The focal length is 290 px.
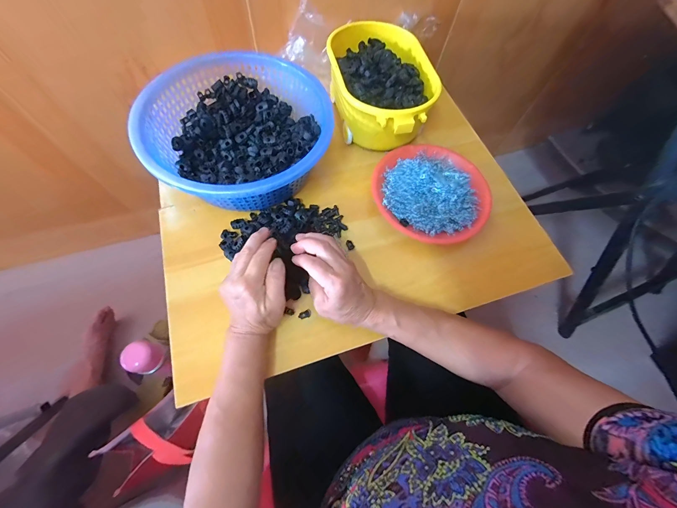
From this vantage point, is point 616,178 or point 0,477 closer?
point 0,477

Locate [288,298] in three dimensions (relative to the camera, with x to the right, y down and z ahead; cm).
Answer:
(-7.1, 6.3, 40.3)

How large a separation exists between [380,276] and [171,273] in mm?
304

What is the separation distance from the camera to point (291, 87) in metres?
0.484

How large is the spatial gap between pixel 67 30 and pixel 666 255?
1791mm

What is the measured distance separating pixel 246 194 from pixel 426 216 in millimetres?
271

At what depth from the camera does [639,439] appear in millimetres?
206

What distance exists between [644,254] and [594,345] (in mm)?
571

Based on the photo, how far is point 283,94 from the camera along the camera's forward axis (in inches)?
19.67

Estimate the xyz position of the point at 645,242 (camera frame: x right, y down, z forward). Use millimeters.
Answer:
(1144, -44, 1065)

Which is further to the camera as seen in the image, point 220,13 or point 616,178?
point 616,178

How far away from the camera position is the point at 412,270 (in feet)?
1.428

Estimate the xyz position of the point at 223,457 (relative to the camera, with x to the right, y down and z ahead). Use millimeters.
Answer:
(-108, 192, 269)

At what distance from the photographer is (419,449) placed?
0.856 feet

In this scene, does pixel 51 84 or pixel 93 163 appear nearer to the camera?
pixel 51 84

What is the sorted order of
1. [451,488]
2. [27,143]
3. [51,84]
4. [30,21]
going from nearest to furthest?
[451,488] → [30,21] → [51,84] → [27,143]

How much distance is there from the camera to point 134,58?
526mm

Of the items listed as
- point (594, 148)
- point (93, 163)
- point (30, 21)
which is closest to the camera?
point (30, 21)

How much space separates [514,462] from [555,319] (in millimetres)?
881

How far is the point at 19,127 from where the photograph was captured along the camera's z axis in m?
0.563

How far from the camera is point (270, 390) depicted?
45.3 cm

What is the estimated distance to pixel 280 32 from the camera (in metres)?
0.565

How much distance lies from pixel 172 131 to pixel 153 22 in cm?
20.4
